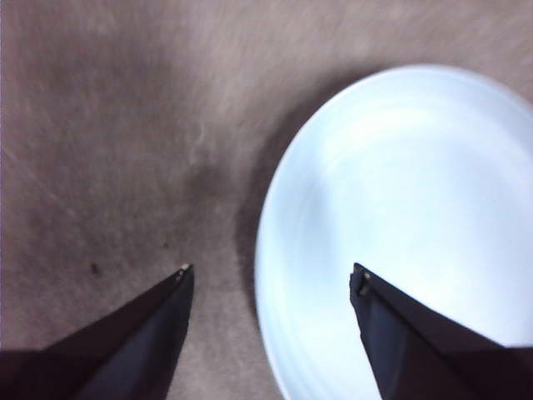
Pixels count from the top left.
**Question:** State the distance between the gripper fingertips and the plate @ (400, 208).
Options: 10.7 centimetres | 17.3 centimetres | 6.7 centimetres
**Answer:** 10.7 centimetres

